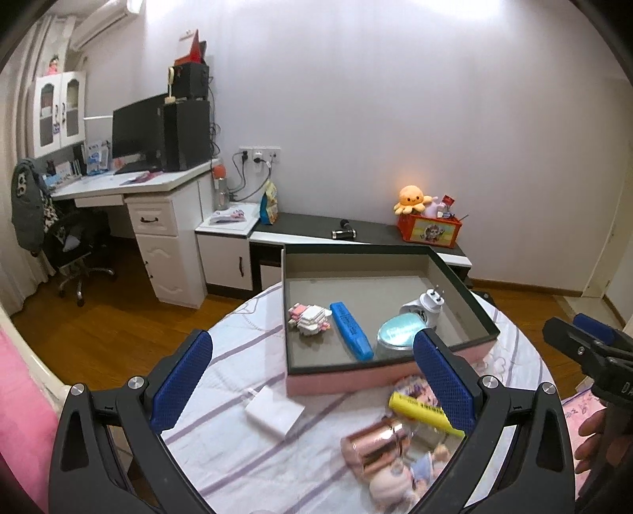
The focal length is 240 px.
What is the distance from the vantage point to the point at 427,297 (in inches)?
12.01

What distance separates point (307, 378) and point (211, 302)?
1.280 m

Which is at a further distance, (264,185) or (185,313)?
(264,185)

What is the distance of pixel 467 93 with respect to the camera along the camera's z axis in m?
0.945

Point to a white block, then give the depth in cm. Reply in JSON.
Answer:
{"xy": [273, 415], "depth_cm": 19.9}

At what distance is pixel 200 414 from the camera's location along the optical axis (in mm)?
201

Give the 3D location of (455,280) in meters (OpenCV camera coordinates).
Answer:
(0.239, 0.034, 0.351)

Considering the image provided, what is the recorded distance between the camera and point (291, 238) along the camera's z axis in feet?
3.924

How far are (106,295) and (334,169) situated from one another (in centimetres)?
172.0

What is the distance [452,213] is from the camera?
1.358 m

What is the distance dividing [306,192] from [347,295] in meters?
1.118

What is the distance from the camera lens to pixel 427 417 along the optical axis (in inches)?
7.16

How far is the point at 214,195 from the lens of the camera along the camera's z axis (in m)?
1.316

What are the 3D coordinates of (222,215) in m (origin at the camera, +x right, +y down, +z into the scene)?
(-0.483, -0.244, 1.268)

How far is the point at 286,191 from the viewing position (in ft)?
4.639

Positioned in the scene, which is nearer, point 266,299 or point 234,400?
point 234,400

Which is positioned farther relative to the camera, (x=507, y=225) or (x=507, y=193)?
(x=507, y=225)

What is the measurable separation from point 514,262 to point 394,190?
1.232m

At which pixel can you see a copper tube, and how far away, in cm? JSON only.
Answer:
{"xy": [376, 445], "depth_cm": 16.0}
